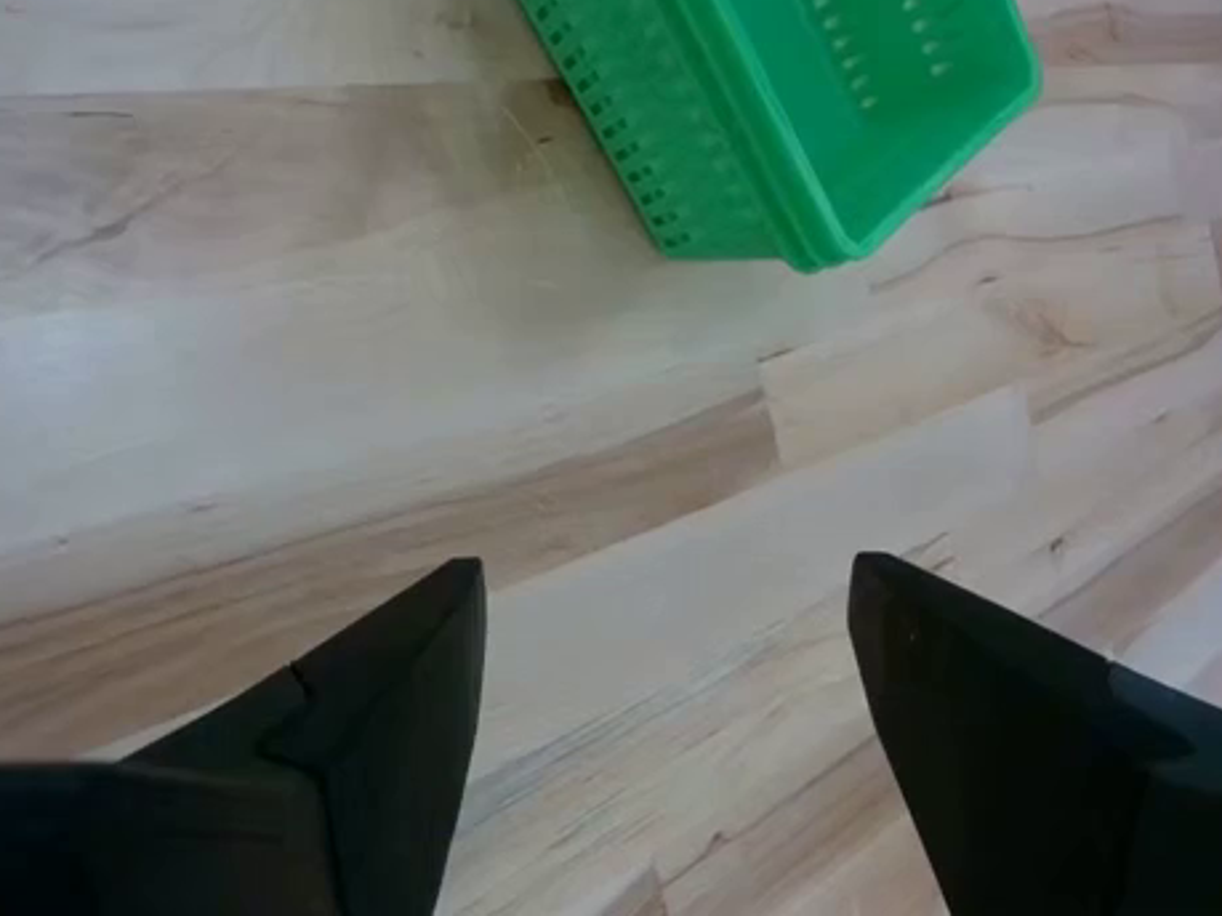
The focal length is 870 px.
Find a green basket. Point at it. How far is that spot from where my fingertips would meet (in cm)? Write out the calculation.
Where the fingertips would meet: at (668, 597), depth ≈ 11.0 cm
Green basket: at (850, 86), depth ≈ 28.1 cm
Ahead = object depth - fingertip depth = 28.1 - 11.0 = 17.1 cm
Right of the fingertips ≈ 7.6 cm
Down from the fingertips ≈ -13.7 cm
Total distance = sqrt(ahead^2 + right^2 + down^2) = sqrt(17.1^2 + 7.6^2 + (-13.7)^2) = 23.2 cm
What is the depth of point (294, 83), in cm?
20.5
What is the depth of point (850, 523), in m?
0.301
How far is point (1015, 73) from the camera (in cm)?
24.9
